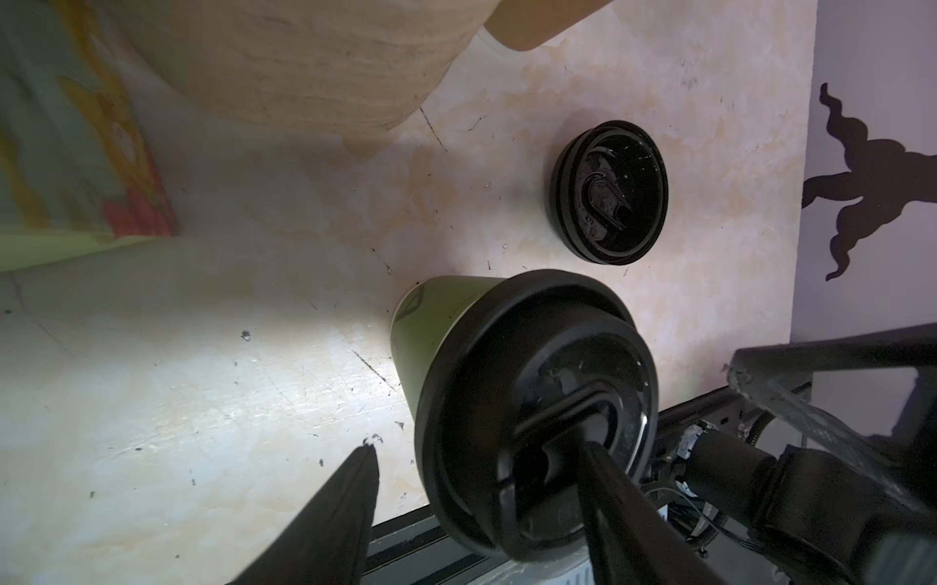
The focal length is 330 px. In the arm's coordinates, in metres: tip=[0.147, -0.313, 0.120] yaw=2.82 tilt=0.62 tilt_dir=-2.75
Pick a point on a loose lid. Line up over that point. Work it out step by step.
Loose lid: at (608, 193)
Where the gripper would land: (472, 466)
Error right in the picture ≈ 0.161 m
Error up in the picture ≈ 0.098 m
Picture right, in the arm's axes = (cos(yaw), sin(yaw)) = (cos(2.82), sin(2.82)) = (-0.949, 0.316)
Picture up, in the arm's axes = (-sin(yaw), cos(yaw)) = (-0.316, -0.949)
Move = error right · picture right + error up · picture up = 0.161 · (-0.949, 0.316) + 0.098 · (-0.316, -0.949) = (-0.184, -0.042) m
Goal = tip + move = (0.147, -0.313) + (-0.184, -0.042) = (-0.037, -0.355) m
Distance to move = √((-0.184)² + (-0.042)²) = 0.189 m
Lined up to begin with (within 0.02 m)? 0.189 ≥ 0.02, so no
